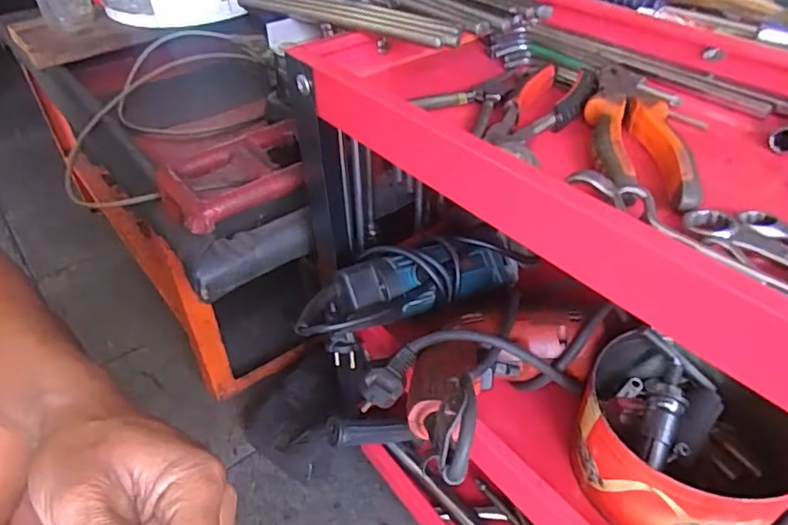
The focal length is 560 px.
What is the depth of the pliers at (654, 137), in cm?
37.4
